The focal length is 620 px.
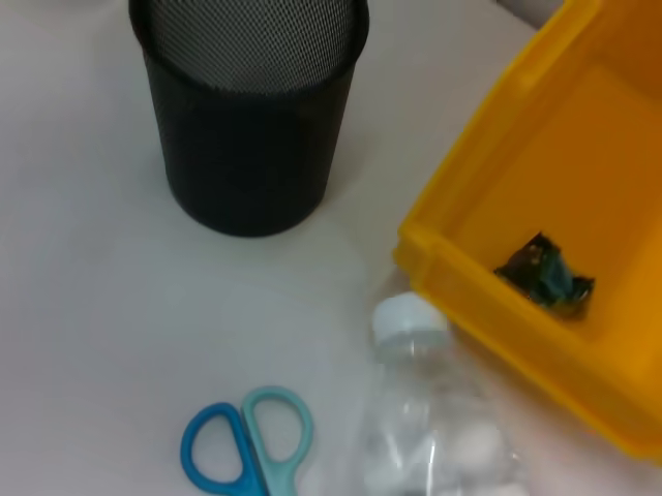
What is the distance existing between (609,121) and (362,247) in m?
0.169

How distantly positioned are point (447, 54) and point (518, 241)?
0.123 m

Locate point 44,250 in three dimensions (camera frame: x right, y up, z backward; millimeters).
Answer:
(-129, -1, -278)

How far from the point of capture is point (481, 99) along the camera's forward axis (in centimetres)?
35.5

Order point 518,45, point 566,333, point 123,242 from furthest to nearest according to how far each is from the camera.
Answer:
1. point 518,45
2. point 123,242
3. point 566,333

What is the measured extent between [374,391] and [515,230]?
11.2 centimetres

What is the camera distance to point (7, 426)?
0.804ft

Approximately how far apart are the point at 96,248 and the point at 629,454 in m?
0.241

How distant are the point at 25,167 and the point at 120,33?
92mm

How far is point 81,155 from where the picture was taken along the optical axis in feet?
0.985

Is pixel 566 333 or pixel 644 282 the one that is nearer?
pixel 566 333

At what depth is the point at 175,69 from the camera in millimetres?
206

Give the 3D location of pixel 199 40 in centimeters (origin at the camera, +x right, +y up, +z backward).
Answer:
(-6.0, 9.0, -27.2)

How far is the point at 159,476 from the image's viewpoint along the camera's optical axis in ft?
0.806

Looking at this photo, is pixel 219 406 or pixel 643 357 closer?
pixel 219 406

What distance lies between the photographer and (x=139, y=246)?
285 millimetres

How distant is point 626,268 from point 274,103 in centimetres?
20.8

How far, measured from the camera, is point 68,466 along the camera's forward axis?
24.2cm

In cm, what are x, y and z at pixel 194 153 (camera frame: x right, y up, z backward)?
(-5.5, 3.7, -24.3)

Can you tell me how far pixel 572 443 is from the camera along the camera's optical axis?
277mm

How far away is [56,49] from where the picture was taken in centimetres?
32.4

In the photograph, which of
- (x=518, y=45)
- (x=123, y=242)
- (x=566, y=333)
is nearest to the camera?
(x=566, y=333)
